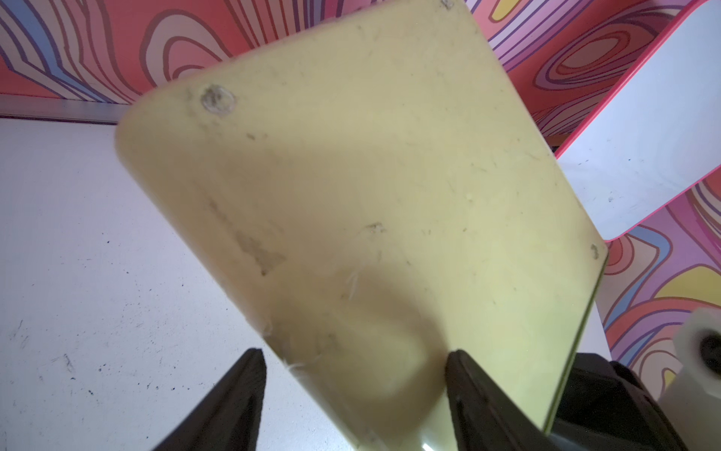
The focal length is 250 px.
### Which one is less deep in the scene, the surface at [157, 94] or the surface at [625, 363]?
the surface at [157, 94]

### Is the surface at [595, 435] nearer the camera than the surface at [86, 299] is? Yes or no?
yes

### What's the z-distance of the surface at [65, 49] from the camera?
around 217 millimeters

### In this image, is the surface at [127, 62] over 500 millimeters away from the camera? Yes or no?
no

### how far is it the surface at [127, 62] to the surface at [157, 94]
around 250 millimeters

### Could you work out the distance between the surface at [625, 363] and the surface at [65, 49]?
around 978 millimeters

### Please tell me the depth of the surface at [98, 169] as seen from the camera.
around 247 millimeters

